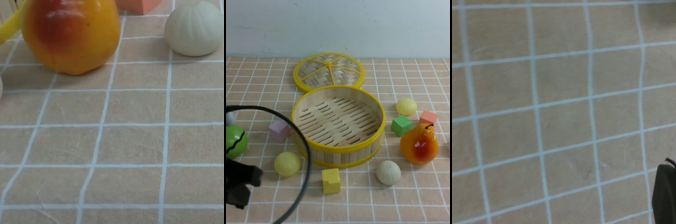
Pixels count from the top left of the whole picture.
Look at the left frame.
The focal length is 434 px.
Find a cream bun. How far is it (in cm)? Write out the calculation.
Pixel: (195, 28)
Opposite edges: (188, 3), (202, 56)
Apparent size = √((202 − 188)² + (56 − 3)²) = 55 px
Physical size ≈ 4.3 cm
Distance = focal length × physical size ÷ apparent size = 434 × 4.3 ÷ 55 = 33.9 cm
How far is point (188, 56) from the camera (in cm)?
36.5
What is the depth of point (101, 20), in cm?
33.0
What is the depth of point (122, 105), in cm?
32.8
